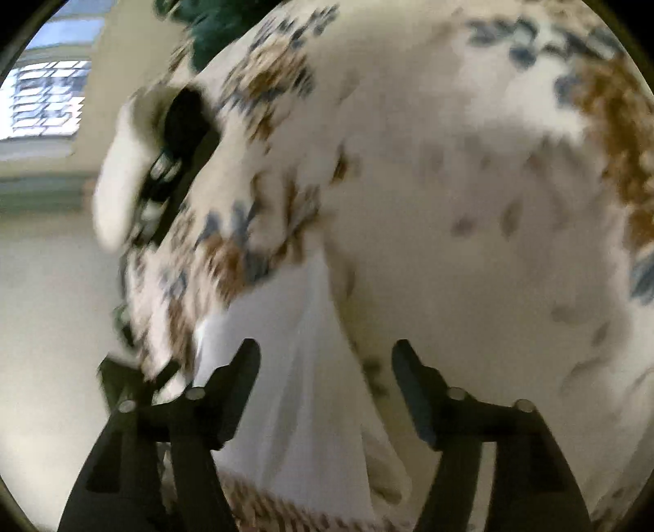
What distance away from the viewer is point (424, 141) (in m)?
0.12

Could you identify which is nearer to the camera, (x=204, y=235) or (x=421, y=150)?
(x=421, y=150)

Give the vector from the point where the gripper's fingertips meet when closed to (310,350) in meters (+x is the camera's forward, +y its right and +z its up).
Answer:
(0.038, -0.010, -0.013)

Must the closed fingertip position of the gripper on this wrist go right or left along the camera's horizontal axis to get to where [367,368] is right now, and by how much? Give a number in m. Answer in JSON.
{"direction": "right", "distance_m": 0.025}

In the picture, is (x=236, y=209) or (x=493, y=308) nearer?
(x=493, y=308)

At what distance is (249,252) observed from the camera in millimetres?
222

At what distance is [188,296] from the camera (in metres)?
0.33

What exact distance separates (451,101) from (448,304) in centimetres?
11.8

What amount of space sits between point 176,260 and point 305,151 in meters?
0.31

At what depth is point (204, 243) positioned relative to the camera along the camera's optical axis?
294 millimetres

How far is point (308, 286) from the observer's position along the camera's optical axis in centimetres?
17.2

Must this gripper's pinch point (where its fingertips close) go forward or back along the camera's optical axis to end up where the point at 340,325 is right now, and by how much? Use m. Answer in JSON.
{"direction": "forward", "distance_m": 0.026}

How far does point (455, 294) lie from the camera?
112 millimetres

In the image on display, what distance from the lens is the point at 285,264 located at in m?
0.19

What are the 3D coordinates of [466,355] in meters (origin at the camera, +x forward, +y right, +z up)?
(0.105, 0.070, -0.039)

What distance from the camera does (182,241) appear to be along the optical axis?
0.36 meters

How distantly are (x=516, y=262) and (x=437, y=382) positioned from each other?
0.07 meters

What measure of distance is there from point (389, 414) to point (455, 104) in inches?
7.38

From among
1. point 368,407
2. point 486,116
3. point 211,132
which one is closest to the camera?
point 486,116

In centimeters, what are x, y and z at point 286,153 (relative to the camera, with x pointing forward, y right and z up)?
(19.8, -3.3, 10.8)

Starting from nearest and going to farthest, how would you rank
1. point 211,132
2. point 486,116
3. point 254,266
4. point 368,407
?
point 486,116, point 368,407, point 254,266, point 211,132

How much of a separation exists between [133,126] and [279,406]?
1.295 ft

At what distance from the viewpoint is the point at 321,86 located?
17.0cm

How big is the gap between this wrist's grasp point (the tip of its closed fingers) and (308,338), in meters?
0.04

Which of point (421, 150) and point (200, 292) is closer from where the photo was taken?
point (421, 150)

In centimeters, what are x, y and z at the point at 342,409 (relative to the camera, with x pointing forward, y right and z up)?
(14.4, 1.2, -8.4)
